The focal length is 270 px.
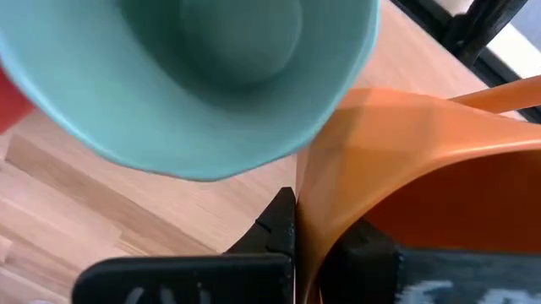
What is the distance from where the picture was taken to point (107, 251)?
27.4 centimetres

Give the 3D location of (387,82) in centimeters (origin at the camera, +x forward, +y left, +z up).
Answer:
(15.5, -6.4, 4.0)

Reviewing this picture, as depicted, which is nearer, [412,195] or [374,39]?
[374,39]

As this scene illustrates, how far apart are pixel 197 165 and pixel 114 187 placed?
0.692ft

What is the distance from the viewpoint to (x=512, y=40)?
0.175m

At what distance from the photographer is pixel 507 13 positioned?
5.67 inches

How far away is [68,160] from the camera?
0.778 feet

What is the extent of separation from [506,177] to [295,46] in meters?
0.106

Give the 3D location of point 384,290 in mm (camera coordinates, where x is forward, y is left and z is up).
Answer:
(44, -17, -22)

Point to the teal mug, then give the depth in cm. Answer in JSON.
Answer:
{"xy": [195, 76], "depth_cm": 13.7}

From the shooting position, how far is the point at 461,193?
0.375ft

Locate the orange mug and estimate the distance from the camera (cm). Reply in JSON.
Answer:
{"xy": [423, 169], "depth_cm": 5.9}

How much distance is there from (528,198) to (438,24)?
11.6 centimetres

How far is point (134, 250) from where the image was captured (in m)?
0.272

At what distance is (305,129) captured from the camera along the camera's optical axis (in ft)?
0.223

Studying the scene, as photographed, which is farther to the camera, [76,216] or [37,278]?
[37,278]

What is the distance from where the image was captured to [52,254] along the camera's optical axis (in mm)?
280

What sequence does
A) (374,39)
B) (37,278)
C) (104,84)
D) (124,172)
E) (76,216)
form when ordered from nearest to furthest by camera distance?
(374,39) → (104,84) → (124,172) → (76,216) → (37,278)
